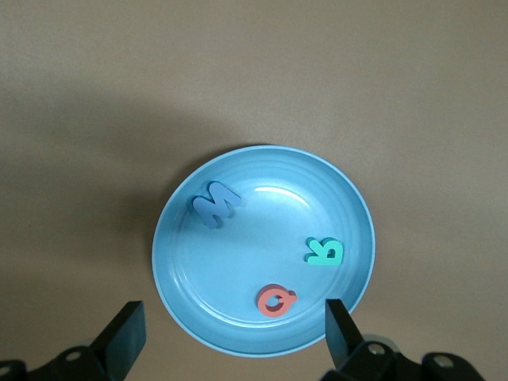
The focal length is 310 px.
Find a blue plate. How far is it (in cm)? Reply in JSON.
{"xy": [210, 271], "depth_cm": 28.7}
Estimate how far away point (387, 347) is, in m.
0.10
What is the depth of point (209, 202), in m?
0.27
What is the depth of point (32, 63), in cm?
24.1
